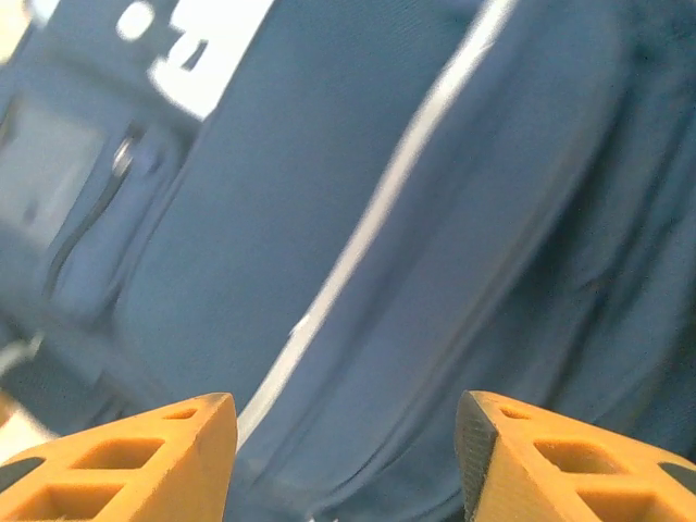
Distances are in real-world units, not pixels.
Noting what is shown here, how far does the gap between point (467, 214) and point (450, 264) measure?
18 mm

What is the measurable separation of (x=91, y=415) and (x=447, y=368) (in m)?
0.185

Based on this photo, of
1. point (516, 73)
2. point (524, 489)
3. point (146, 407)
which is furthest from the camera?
point (146, 407)

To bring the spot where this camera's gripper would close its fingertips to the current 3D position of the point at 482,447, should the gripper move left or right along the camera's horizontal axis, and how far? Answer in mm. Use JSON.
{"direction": "right", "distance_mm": 25}

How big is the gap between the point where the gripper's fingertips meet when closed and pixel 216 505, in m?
0.032

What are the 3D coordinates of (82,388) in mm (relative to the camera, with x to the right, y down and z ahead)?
(-137, 68, 222)

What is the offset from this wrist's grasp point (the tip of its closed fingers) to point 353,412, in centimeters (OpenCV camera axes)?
(0.2, 2.4, 6.6)

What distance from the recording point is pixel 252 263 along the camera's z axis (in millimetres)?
185

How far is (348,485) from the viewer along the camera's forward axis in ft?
0.533

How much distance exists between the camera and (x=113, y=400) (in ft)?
0.700

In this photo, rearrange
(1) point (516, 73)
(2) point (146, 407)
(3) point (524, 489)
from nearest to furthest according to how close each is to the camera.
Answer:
(3) point (524, 489)
(1) point (516, 73)
(2) point (146, 407)

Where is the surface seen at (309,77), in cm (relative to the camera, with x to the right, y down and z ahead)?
(-1.6, -8.1, 19.2)

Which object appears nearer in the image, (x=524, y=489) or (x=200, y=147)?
(x=524, y=489)

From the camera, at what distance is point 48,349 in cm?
23.4

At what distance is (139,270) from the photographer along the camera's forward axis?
214 mm

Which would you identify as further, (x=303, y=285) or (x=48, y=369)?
(x=48, y=369)

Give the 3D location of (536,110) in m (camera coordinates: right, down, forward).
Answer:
(0.066, -0.051, 0.148)

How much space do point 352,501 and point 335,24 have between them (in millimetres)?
201

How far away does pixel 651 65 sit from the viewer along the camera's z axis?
0.478 feet

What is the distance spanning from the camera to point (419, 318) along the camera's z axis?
15.0 centimetres

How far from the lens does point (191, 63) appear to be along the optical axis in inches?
8.89

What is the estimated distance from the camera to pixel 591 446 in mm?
70

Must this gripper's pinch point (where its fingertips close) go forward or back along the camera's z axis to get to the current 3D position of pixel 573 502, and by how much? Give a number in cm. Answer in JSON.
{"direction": "back", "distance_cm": 3.9}

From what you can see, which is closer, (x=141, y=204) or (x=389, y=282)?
(x=389, y=282)

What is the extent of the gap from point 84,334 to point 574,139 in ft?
0.796

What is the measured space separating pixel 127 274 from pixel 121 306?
0.053 feet

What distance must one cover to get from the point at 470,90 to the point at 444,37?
0.091ft
